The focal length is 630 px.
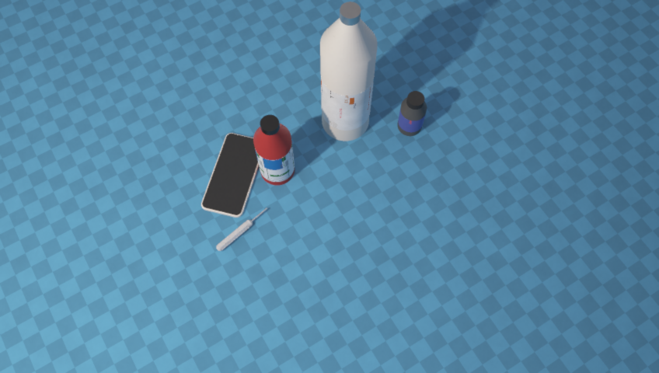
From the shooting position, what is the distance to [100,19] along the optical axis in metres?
1.281

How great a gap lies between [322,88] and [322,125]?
0.135 meters

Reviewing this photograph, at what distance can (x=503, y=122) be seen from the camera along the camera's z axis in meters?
1.183

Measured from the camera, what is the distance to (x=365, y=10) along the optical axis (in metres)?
1.289

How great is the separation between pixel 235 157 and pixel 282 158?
13.6 cm

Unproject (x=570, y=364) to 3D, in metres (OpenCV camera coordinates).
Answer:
(0.382, 0.282, 1.003)

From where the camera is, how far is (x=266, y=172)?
3.584 ft

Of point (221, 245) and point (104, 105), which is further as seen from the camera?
point (104, 105)

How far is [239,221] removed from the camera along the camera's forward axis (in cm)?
110.2

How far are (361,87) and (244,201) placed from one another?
0.289m

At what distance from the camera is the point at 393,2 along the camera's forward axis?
1.297 m

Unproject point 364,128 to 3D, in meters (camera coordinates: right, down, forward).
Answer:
(0.065, -0.106, 1.160)

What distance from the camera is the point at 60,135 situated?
46.13 inches

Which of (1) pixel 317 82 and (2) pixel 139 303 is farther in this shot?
(1) pixel 317 82

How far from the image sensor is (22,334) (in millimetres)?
1023

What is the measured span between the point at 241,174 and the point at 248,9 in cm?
37.4

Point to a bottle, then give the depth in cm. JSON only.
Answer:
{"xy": [274, 151], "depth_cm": 101.8}

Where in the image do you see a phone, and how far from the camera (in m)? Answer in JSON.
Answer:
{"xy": [231, 176], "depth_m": 1.128}

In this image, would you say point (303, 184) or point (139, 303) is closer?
point (139, 303)

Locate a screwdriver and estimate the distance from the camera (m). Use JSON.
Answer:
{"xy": [236, 233], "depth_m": 1.080}
